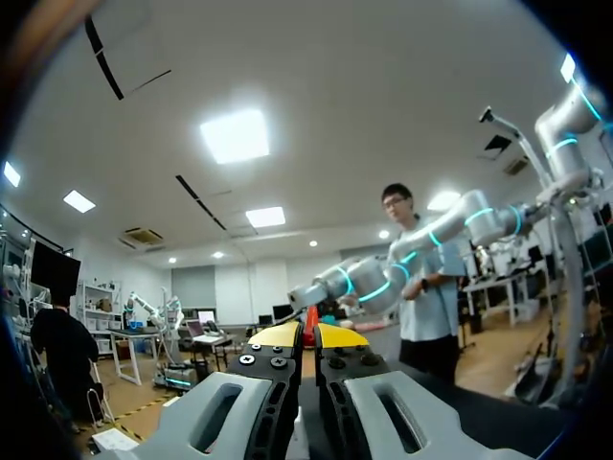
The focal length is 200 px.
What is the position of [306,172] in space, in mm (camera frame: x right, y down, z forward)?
(-51, -822, 2482)

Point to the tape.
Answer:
(311, 317)

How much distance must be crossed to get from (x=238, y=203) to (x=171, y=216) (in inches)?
47.29

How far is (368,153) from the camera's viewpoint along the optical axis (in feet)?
7.47

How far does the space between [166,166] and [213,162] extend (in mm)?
589

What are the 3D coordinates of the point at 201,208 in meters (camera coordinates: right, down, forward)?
(-1.676, -0.437, 2.776)

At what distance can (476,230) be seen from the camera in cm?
48.9

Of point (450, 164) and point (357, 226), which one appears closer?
point (450, 164)

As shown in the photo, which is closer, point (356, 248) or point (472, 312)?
point (472, 312)

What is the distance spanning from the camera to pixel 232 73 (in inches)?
42.51

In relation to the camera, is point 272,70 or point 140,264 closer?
point 272,70

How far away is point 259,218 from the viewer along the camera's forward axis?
11.085 ft

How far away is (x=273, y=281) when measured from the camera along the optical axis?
5.00 m

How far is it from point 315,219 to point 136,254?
4.47m

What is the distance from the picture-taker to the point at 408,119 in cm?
174.1

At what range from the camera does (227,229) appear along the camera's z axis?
3.60 meters

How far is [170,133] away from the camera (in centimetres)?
141.2

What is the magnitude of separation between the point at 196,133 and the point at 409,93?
6.794ft
